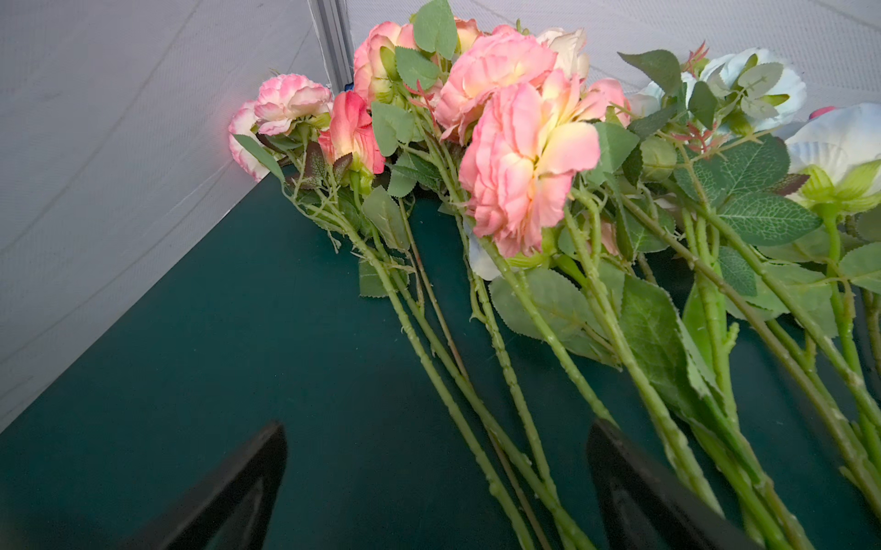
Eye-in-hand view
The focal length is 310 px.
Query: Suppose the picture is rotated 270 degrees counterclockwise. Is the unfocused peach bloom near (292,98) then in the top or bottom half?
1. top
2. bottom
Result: 1
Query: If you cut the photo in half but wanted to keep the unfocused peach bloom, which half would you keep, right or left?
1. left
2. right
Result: 1
